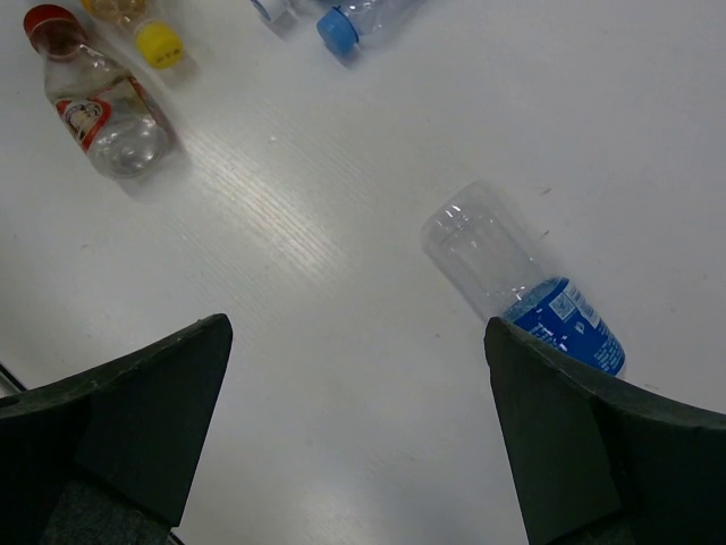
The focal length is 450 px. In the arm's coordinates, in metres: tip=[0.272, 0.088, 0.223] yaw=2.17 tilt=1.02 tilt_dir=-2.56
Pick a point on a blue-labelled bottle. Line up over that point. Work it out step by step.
Blue-labelled bottle: at (352, 23)
Going straight down, the gripper lands at: (360, 332)
Gap right in the image ≈ -0.008 m
Gap up in the image ≈ 0.247 m
Image right, in the arm's axes = (cos(yaw), sin(yaw)) = (cos(2.17), sin(2.17)) = (-0.564, 0.826)
Image up, in the arm's axes = (-sin(yaw), cos(yaw)) = (-0.826, -0.564)
Move = gap right * image right + gap up * image up = -0.008 * (-0.564, 0.826) + 0.247 * (-0.826, -0.564) = (-0.200, -0.146) m
Goal = tip + move = (0.272, 0.088) + (-0.200, -0.146) = (0.072, -0.058) m
Distance to move = sqrt((-0.200)^2 + (-0.146)^2) = 0.248 m
Lined up before moving (within 0.02 m)? 0.248 >= 0.02, so no
